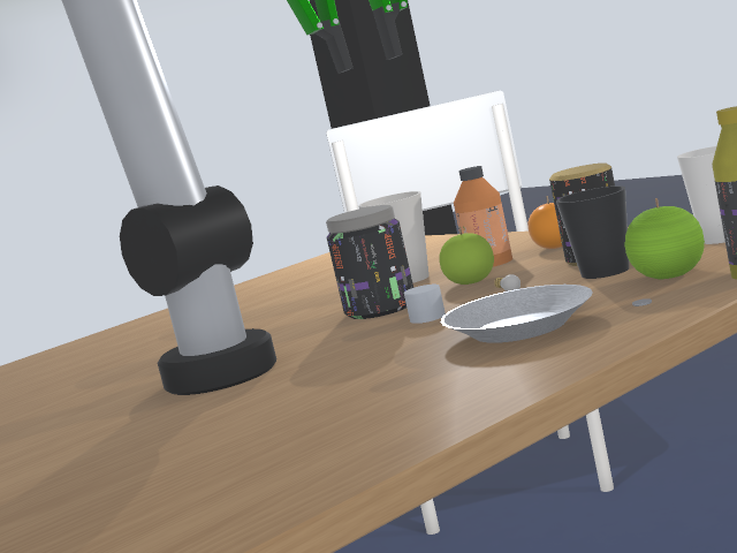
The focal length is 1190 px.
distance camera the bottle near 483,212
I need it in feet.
5.0
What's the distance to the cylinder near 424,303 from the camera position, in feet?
4.3
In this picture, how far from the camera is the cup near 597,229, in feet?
4.3
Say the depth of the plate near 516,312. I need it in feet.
4.0
